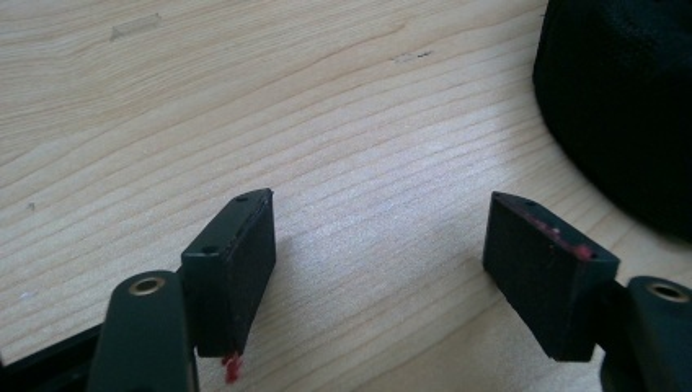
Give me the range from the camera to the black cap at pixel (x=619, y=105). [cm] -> About 10.8cm
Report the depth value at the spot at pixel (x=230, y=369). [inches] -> About 3.5in
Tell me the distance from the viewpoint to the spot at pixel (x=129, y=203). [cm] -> About 11.5cm
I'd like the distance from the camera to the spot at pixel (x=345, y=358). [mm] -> About 93mm
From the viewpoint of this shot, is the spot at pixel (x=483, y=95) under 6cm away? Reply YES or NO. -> NO
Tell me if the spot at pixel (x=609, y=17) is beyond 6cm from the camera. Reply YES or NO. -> YES
